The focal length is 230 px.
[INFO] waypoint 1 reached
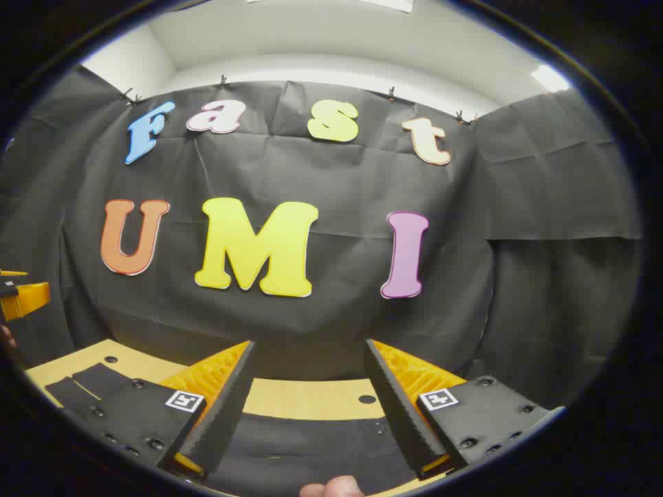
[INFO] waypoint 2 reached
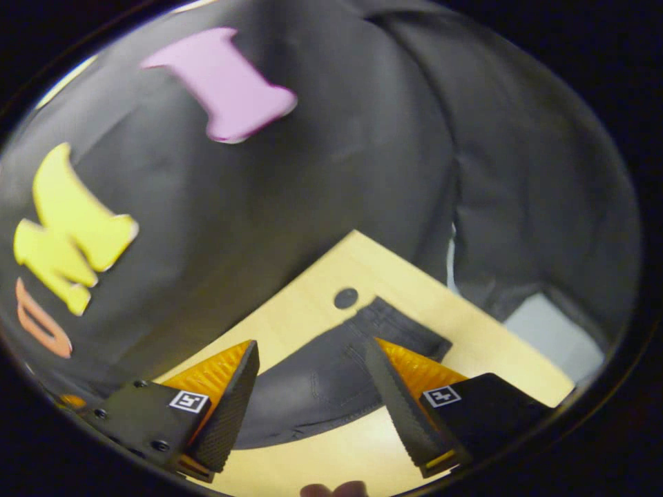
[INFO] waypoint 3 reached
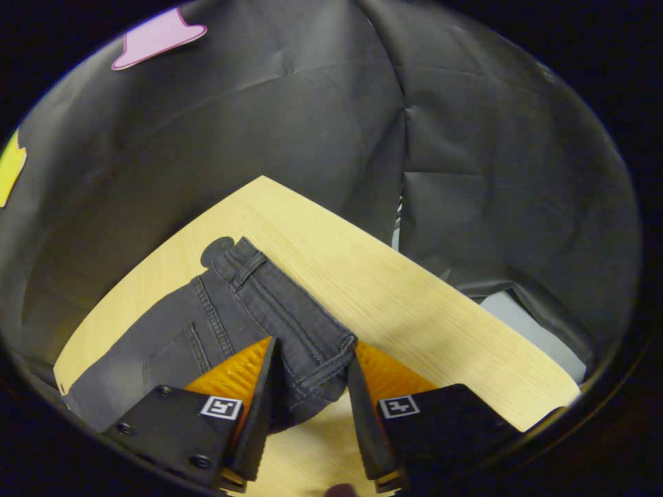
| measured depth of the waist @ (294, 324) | 14 centimeters |
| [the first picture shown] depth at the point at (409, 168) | 78 centimeters |
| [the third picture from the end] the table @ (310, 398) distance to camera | 50 centimeters |
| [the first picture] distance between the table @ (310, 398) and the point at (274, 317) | 31 centimeters |
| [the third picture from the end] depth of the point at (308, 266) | 68 centimeters |
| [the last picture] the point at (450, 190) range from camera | 58 centimeters |
